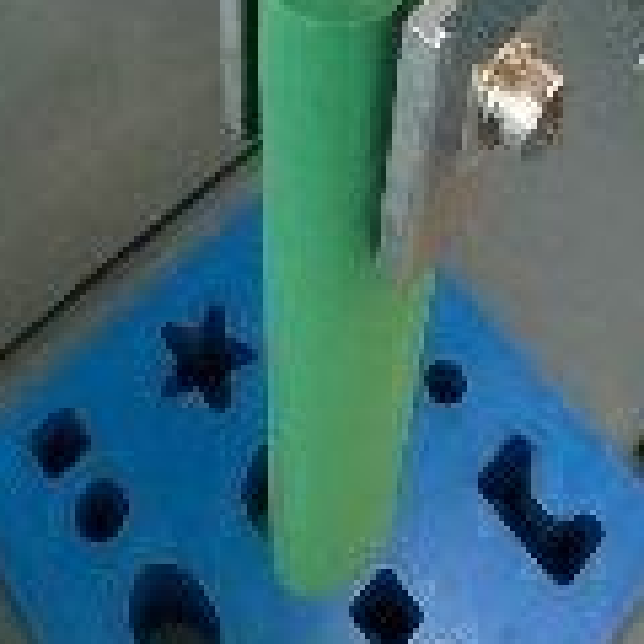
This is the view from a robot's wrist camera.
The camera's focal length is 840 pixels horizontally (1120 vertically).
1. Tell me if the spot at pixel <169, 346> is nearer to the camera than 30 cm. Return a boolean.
False
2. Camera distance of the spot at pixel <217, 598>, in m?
Around 0.343 m
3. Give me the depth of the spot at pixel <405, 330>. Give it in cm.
Around 17.5 cm
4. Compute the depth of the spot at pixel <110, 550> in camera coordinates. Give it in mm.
Around 350 mm
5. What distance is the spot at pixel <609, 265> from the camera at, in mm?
Around 496 mm
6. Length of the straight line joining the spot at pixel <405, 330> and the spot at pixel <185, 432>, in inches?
Around 8.6 in
